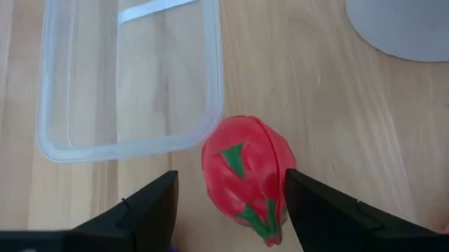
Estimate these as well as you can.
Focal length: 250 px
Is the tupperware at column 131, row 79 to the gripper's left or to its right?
Left.
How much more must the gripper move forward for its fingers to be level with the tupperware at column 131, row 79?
11 cm.
